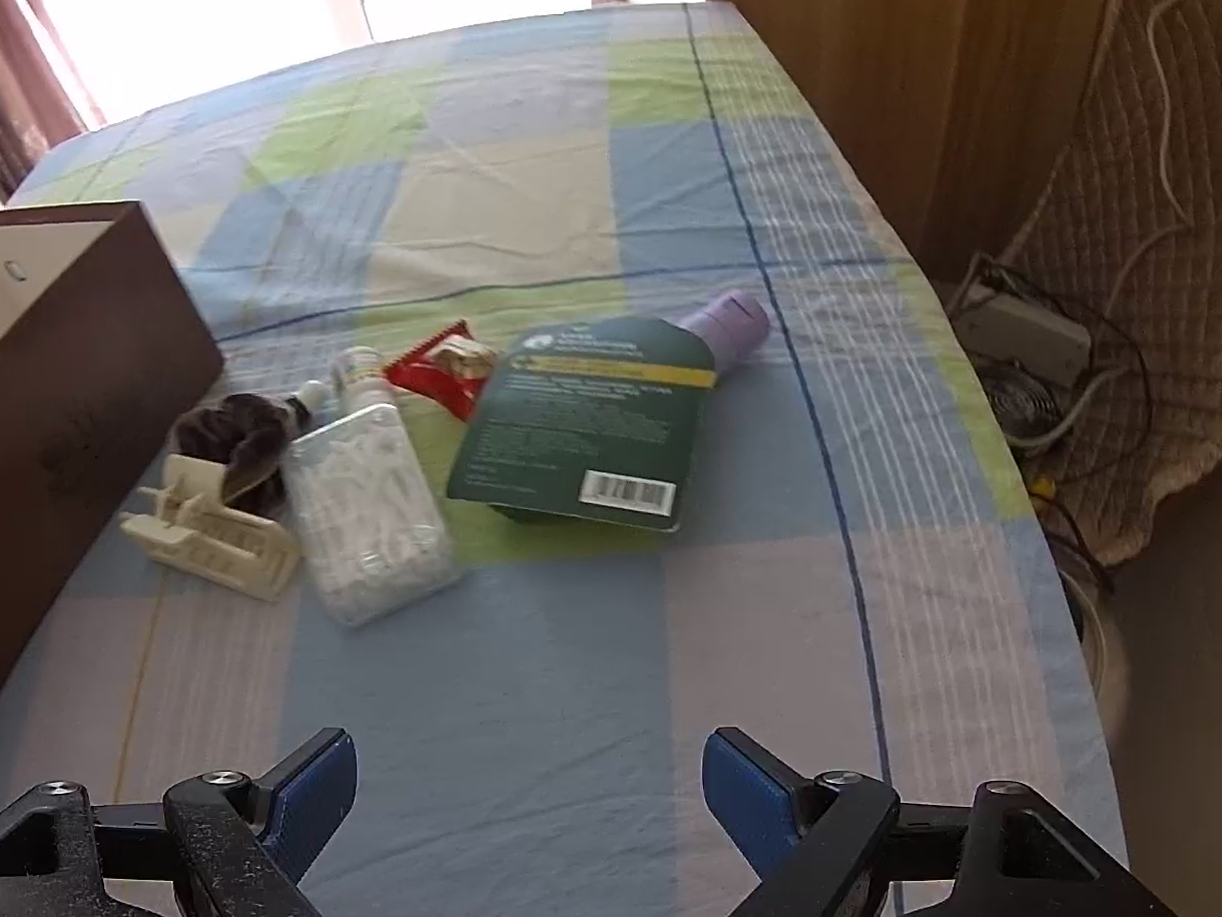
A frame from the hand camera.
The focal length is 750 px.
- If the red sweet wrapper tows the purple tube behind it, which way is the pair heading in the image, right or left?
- Left.
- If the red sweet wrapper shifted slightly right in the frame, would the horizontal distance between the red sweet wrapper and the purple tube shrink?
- Yes.
